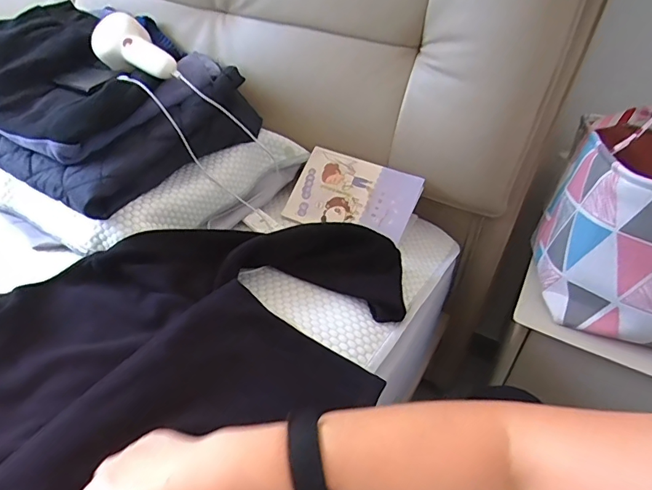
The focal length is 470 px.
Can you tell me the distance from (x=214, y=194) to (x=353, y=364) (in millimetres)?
337

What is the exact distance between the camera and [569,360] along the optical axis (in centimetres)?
66.3

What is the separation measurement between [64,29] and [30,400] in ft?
2.147

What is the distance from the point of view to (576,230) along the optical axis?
62.6 centimetres

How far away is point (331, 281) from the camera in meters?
0.642

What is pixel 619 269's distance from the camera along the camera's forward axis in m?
0.578

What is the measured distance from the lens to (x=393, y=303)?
61.5cm

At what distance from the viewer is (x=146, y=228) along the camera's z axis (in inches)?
24.34

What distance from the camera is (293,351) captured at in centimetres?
53.2

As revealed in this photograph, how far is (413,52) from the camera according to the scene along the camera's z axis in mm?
715

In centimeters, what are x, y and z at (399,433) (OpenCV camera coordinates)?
(4.9, 12.5, 30.9)

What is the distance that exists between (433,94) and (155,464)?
61.5 cm

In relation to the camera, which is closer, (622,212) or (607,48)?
(607,48)

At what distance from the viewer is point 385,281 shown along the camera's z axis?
2.089ft

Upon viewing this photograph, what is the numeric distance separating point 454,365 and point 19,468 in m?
1.098

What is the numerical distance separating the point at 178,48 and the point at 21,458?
751mm

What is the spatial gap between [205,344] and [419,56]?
53.6 cm

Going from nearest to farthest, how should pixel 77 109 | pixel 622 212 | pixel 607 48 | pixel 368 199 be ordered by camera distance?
1. pixel 607 48
2. pixel 622 212
3. pixel 77 109
4. pixel 368 199

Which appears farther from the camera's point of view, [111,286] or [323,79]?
[323,79]

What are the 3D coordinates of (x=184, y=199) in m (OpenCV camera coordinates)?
(-0.201, -0.064, 0.666)

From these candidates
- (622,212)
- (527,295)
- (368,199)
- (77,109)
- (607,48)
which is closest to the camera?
(607,48)

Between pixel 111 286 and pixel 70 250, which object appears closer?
pixel 111 286

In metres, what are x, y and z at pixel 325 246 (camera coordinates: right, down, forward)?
(0.000, 0.002, 0.640)
